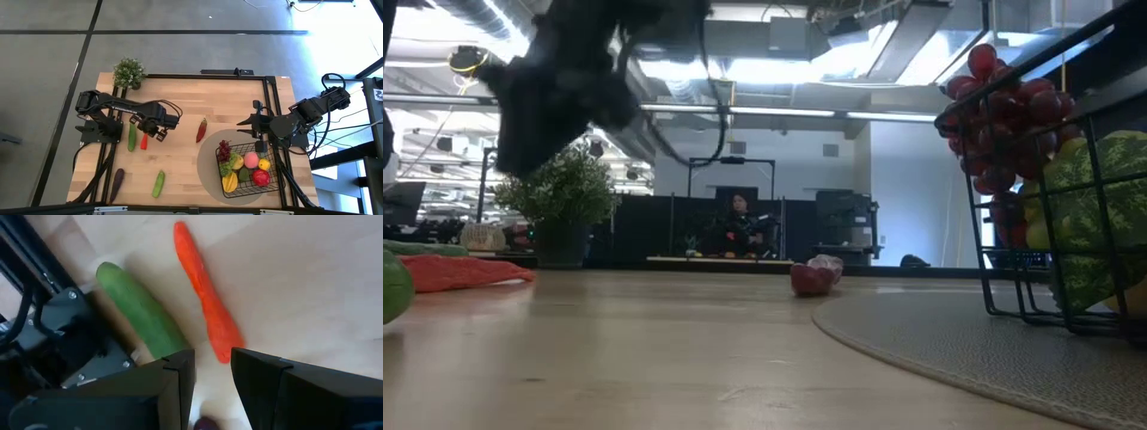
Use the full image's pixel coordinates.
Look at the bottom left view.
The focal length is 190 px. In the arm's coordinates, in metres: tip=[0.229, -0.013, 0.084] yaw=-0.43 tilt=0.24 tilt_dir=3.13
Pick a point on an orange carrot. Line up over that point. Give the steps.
Orange carrot: at (206, 304)
Where the gripper would land: (224, 301)
Error right in the picture ≈ -0.018 m
Error up in the picture ≈ -0.002 m
Picture right, in the arm's axes = (cos(yaw), sin(yaw)) = (cos(-0.43), sin(-0.43)) = (0.909, -0.417)
Picture up, in the arm's axes = (-sin(yaw), cos(yaw)) = (0.417, 0.909)
Move = error right * picture right + error up * picture up = -0.018 * (0.909, -0.417) + (-0.002) * (0.417, 0.909) = (-0.017, 0.006) m
Goal = tip + move = (0.229, -0.013) + (-0.017, 0.006) = (0.212, -0.007) m
Distance to move = sqrt((-0.017)^2 + 0.006^2) = 0.018 m
Lined up before the move (within 0.02 m)? 0.018 < 0.02, so yes
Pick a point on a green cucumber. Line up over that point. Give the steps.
Green cucumber: at (141, 313)
Where the gripper would land: (224, 301)
Error right in the picture ≈ -0.085 m
Error up in the picture ≈ -0.011 m
Picture right, in the arm's axes = (cos(yaw), sin(yaw)) = (cos(-0.43), sin(-0.43)) = (0.909, -0.417)
Picture up, in the arm's axes = (-sin(yaw), cos(yaw)) = (0.417, 0.909)
Move = error right * picture right + error up * picture up = -0.085 * (0.909, -0.417) + (-0.011) * (0.417, 0.909) = (-0.082, 0.025) m
Goal = tip + move = (0.229, -0.013) + (-0.082, 0.025) = (0.147, 0.012) m
Distance to move = sqrt((-0.082)^2 + 0.025^2) = 0.086 m
Lined up before the move (within 0.02 m)? 0.086 >= 0.02, so no
